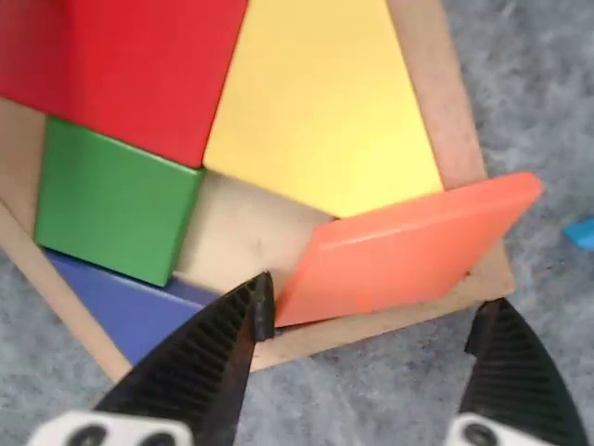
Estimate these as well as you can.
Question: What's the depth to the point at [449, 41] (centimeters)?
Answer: about 9.3 cm

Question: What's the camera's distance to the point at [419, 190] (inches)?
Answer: about 4.2 in

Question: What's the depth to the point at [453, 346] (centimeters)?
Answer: about 13.6 cm

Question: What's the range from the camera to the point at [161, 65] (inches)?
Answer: about 3.9 in

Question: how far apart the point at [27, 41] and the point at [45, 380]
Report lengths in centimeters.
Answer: about 11.7 cm

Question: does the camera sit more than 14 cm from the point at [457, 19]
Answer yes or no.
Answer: no

